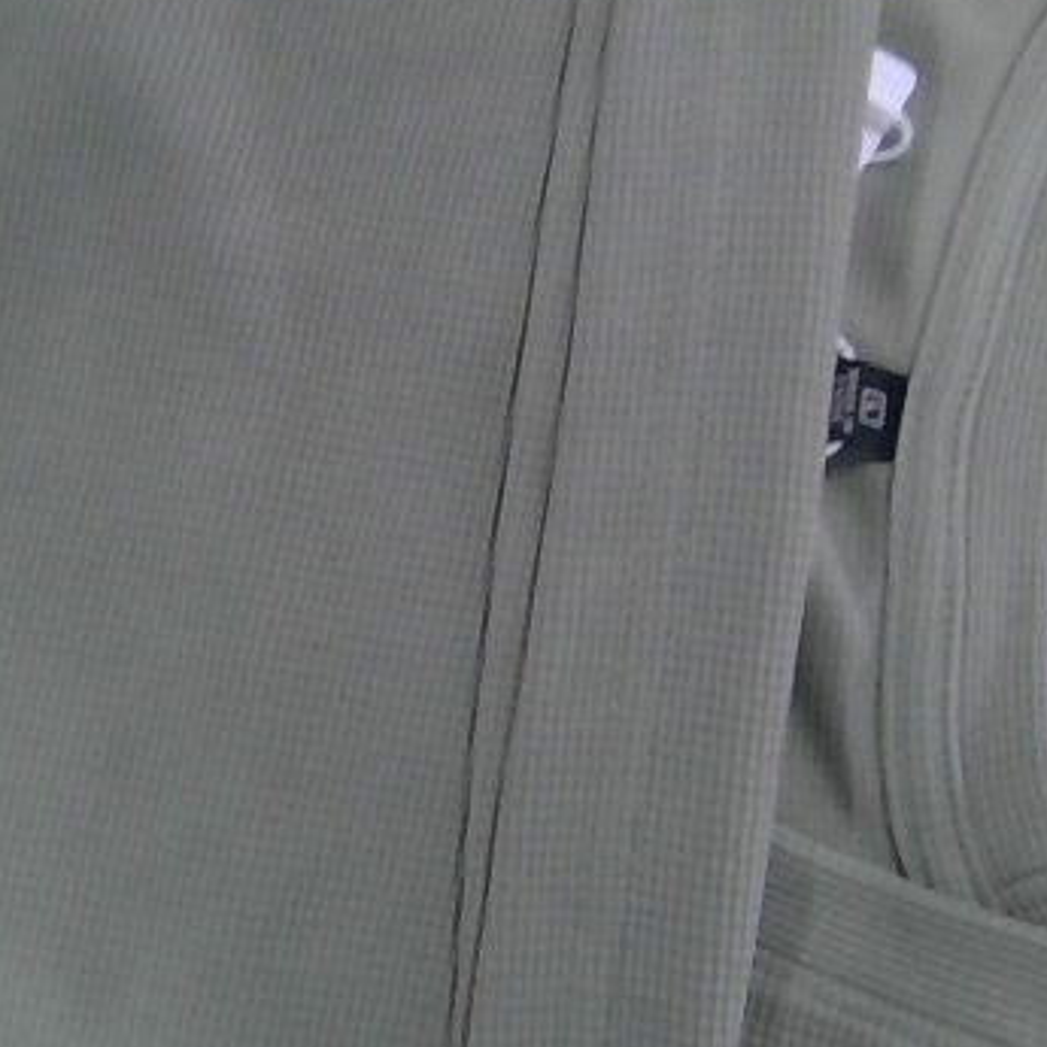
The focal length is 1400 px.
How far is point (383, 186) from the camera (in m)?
0.226
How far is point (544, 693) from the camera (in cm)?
21.4
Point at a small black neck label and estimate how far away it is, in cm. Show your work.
Pixel: (866, 402)
Endpoints: (862, 459), (871, 366)
Size in the image = sqrt((871 - 862)^2 + (459 - 366)^2) = 93 px
True size ≈ 1.5 cm
Distance from the camera = focal length * true size / size in the image = 1400 * 1.5 / 93 = 22.6 cm
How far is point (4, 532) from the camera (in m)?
0.223
